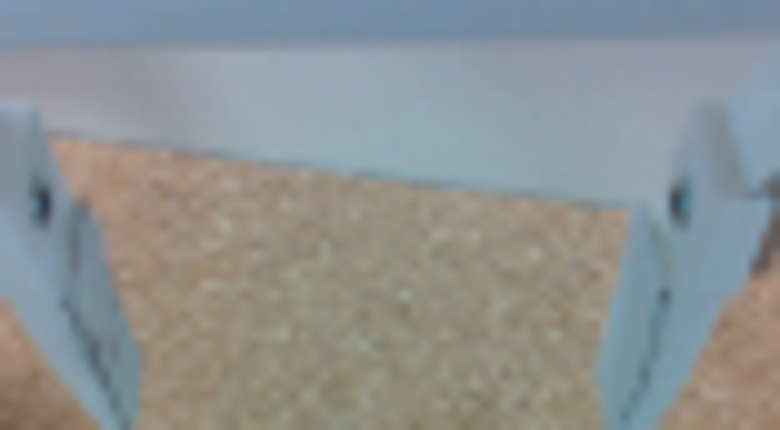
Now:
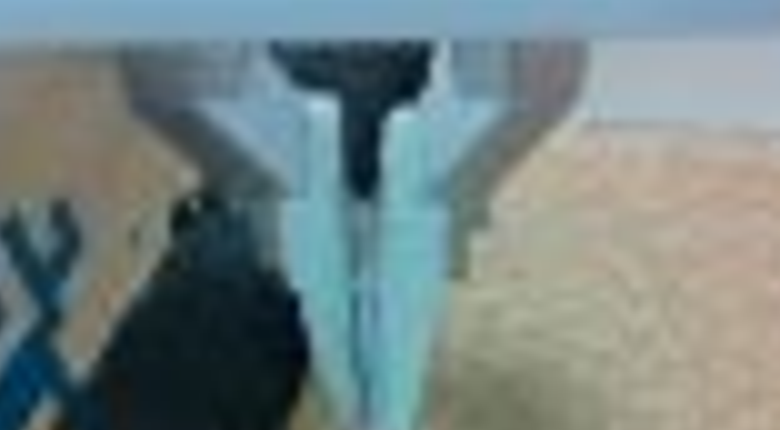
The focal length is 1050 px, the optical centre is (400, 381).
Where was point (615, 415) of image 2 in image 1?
out of view
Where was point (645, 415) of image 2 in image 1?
out of view
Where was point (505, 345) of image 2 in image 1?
out of view
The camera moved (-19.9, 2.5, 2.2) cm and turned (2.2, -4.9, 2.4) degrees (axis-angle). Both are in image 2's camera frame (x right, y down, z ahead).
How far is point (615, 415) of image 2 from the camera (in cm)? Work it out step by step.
In image 1: out of view, so can't triangulate
Estimated depth ≈ 34.5 cm
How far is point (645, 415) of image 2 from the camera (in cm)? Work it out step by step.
In image 1: out of view, so can't triangulate
Estimated depth ≈ 34.4 cm
